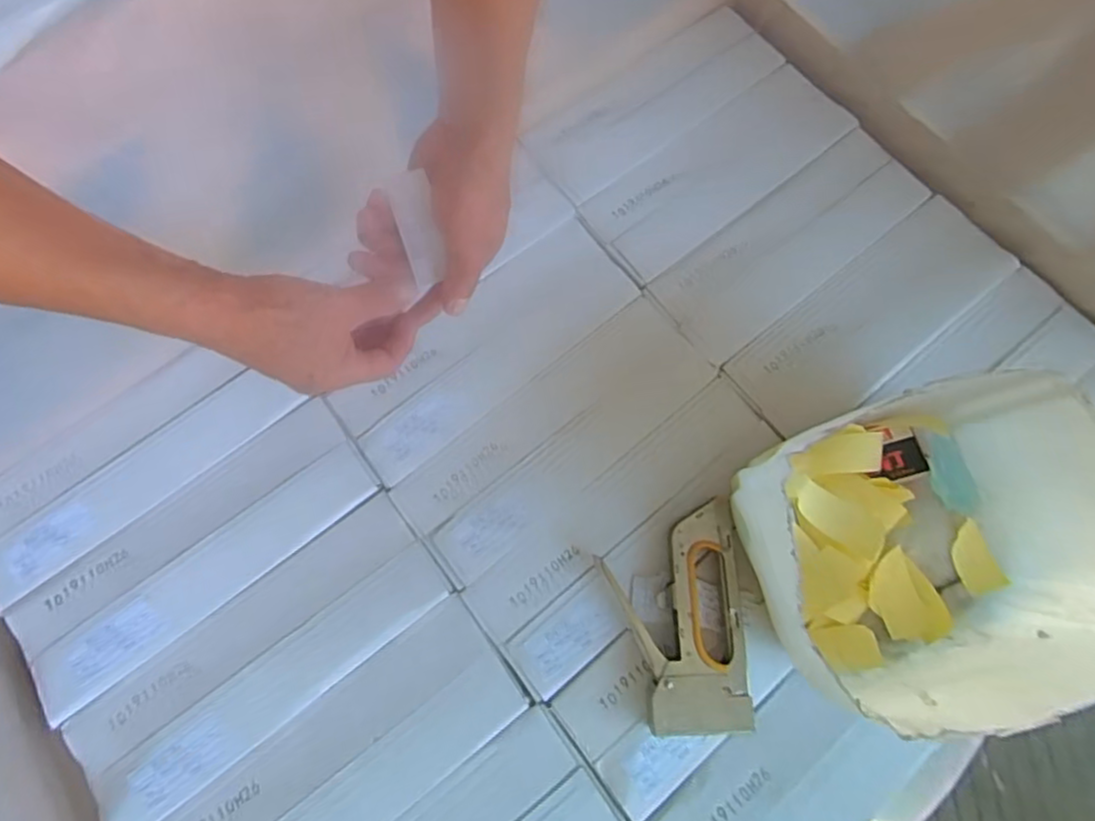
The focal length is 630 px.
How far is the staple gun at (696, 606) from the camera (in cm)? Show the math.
Opposite edges: (708, 500), (735, 734)
Physical size ≈ 19.2 cm
Size in pixels = √((735 - 708)² + (734 - 500)²) = 236 px
Distance from the camera = focal length × physical size / size in pixels = 630 × 19.2 / 236 = 51.3 cm
